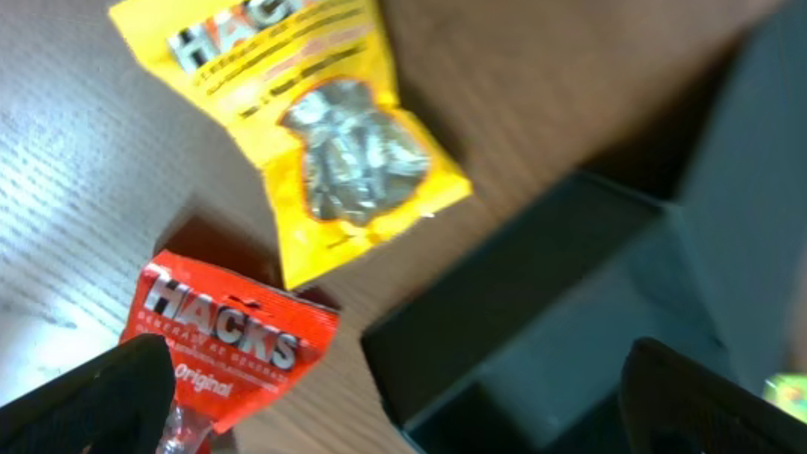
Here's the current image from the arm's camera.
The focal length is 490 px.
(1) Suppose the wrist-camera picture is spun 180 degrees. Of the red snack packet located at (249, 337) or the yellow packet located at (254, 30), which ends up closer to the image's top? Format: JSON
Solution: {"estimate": "the red snack packet"}
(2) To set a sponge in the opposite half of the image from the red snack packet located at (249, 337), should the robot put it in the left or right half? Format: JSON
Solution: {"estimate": "right"}
